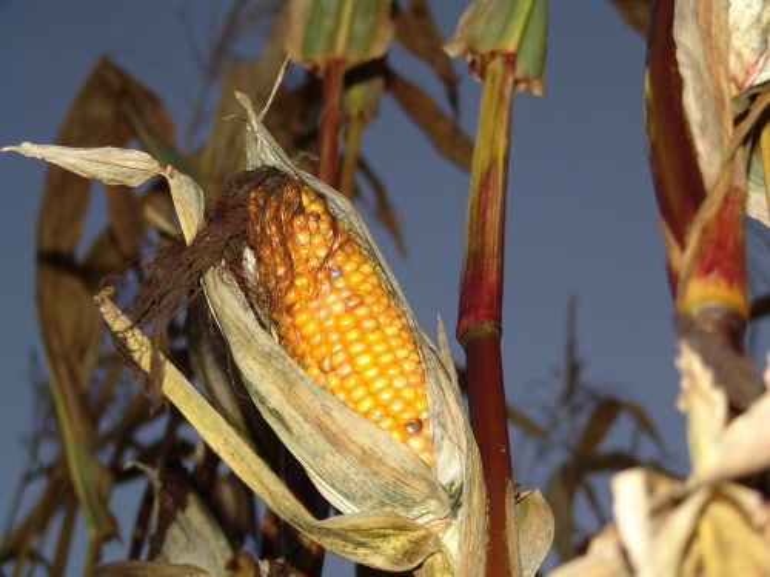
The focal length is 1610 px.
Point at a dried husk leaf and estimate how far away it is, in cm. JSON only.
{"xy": [77, 276], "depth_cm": 134.2}
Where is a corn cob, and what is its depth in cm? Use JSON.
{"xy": [336, 311], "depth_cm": 69.3}
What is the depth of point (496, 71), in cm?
83.8
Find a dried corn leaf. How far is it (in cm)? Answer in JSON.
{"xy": [319, 413], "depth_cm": 65.8}
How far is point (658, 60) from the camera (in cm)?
64.8
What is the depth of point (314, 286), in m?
0.702
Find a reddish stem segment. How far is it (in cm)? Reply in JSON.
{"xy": [330, 120], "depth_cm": 102.5}
